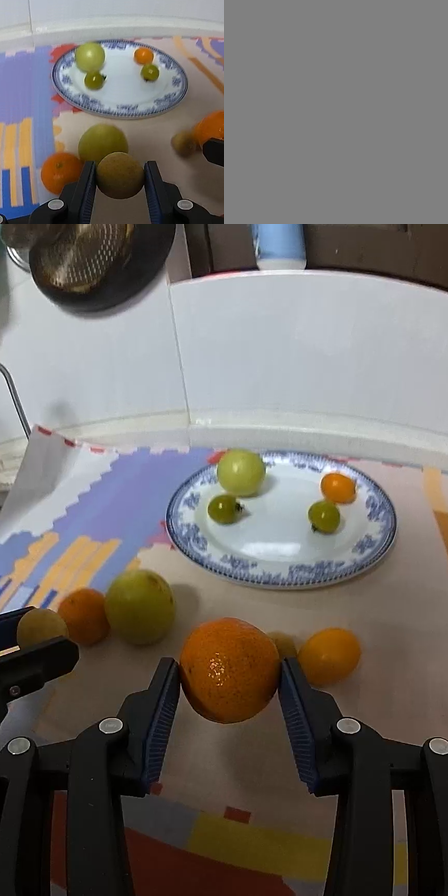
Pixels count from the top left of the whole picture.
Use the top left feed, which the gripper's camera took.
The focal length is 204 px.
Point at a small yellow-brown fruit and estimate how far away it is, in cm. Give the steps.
Position in the image: (119, 175)
Edge pixels: (96, 175), (144, 175)
Span in pixels = 144 − 96 = 48 px
Physical span ≈ 2.7 cm
Depth = focal length × physical span ÷ span in pixels = 204 × 2.7 ÷ 48 = 11.5 cm
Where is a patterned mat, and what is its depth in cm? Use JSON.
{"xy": [2, 102], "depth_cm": 26.8}
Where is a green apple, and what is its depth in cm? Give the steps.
Position in the image: (103, 143)
Edge pixels: (77, 150), (124, 134)
Span in pixels = √((124 − 77)² + (150 − 134)²) = 50 px
Physical span ≈ 4.6 cm
Depth = focal length × physical span ÷ span in pixels = 204 × 4.6 ÷ 50 = 18.8 cm
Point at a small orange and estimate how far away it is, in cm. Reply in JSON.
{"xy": [61, 172], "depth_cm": 16.5}
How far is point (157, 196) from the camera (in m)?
0.087
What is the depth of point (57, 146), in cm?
22.3
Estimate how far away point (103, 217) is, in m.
0.170
